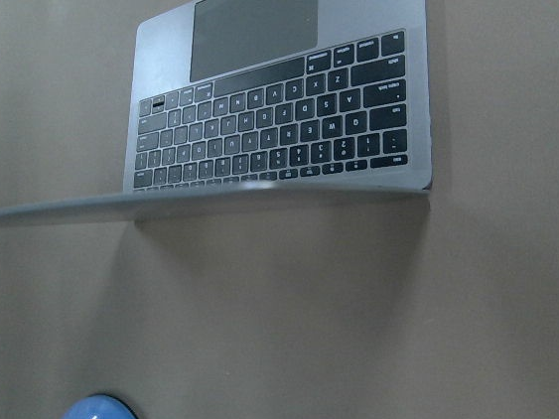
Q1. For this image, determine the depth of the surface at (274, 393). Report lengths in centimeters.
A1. Roughly 34.9 centimeters.

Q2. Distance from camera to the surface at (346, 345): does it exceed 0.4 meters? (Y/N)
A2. N.

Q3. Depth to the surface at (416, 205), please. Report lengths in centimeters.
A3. Roughly 31.5 centimeters.

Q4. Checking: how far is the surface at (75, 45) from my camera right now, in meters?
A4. Roughly 0.565 meters.

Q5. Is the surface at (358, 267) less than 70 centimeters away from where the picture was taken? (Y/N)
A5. Y.

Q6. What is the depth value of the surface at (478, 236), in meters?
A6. Roughly 0.292 meters.

